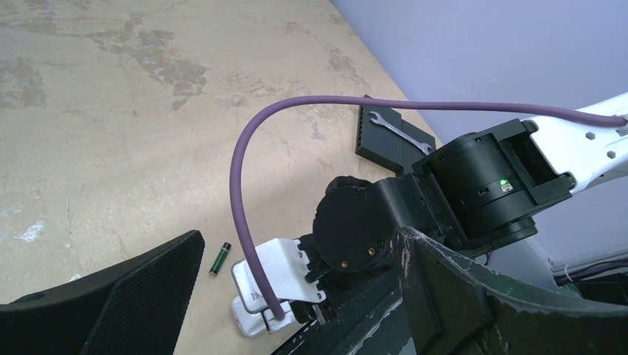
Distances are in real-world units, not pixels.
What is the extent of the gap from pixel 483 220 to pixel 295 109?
0.446 meters

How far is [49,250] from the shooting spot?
0.325 meters

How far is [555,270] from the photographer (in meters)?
0.745

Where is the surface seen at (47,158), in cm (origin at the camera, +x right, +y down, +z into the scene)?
(-31.5, -2.5, 36.5)

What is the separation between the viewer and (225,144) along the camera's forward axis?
1.616 feet

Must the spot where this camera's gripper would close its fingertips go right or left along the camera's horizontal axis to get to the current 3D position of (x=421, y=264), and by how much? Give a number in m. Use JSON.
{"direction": "right", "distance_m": 0.045}

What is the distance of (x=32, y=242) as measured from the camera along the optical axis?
12.65 inches

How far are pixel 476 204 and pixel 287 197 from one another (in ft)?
1.039

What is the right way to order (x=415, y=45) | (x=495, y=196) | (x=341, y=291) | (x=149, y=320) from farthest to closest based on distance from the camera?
(x=415, y=45)
(x=341, y=291)
(x=495, y=196)
(x=149, y=320)

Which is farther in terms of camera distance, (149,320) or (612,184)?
(612,184)

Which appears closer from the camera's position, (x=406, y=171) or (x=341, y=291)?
(x=341, y=291)

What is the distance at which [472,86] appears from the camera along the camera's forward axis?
0.753m

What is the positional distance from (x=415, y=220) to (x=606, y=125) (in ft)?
0.558

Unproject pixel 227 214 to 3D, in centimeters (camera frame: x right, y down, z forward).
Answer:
(-12.5, 4.8, 43.7)

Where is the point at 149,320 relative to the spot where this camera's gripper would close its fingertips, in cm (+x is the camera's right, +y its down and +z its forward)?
(-4.4, 1.9, -5.2)

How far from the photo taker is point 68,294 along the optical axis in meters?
0.074

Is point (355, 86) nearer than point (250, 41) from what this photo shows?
No

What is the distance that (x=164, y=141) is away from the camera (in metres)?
0.445

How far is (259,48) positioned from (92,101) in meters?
0.332

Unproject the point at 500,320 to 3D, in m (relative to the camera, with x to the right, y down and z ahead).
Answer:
(0.039, 0.030, 0.067)

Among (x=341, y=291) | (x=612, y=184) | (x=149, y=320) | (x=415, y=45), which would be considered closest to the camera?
(x=149, y=320)

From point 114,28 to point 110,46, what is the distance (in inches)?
1.73

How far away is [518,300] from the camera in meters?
0.067

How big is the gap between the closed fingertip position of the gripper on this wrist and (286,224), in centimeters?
33.2

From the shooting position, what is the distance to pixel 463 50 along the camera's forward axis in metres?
0.740

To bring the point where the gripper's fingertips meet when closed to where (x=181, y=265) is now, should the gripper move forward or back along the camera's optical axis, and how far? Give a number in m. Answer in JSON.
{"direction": "back", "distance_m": 0.029}

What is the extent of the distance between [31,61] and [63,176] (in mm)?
178
